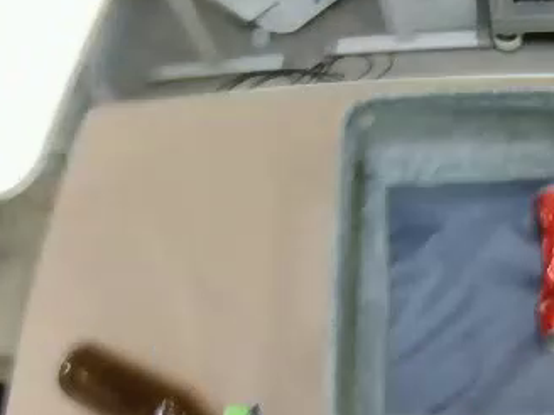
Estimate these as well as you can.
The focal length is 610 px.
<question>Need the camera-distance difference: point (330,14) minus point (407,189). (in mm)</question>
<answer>1325 mm</answer>
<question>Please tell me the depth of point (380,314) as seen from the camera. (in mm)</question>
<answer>466 mm</answer>
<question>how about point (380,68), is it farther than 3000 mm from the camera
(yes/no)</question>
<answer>No</answer>
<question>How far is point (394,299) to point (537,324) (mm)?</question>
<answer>114 mm</answer>
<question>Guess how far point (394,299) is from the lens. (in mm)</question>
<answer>471 mm</answer>
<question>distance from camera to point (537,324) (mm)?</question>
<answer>430 mm</answer>
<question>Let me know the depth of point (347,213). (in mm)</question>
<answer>452 mm</answer>
